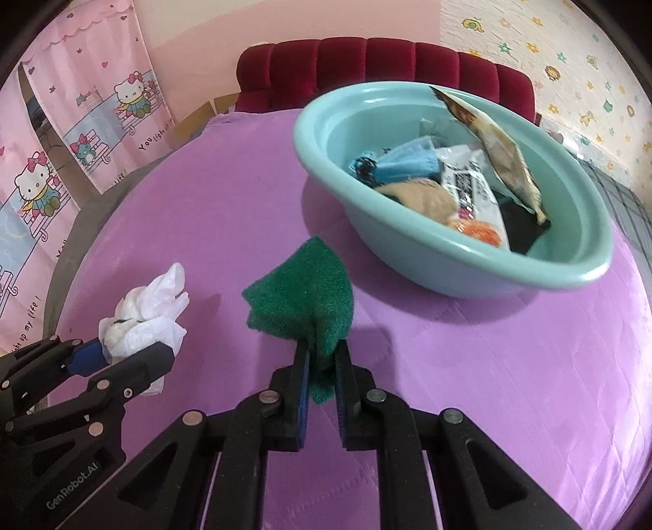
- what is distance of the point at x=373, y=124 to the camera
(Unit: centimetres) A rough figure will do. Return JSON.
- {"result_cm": 22}
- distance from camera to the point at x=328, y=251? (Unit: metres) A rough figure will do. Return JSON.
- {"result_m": 0.14}
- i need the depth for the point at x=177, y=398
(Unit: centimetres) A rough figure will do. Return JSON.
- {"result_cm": 15}
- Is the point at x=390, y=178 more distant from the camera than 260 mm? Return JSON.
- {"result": false}
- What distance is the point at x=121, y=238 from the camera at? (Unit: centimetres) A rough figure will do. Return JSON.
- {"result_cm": 24}
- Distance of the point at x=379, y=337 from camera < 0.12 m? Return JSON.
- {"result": false}
